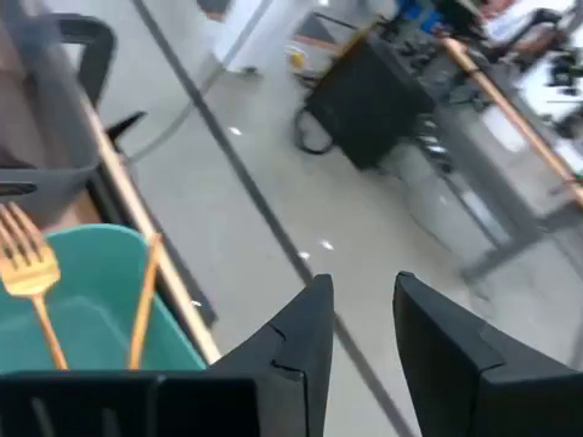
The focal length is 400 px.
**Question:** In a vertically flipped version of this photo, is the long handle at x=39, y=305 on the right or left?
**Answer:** left

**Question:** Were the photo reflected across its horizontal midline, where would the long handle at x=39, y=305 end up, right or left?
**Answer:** left

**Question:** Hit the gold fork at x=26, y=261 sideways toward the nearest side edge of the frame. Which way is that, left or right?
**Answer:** left

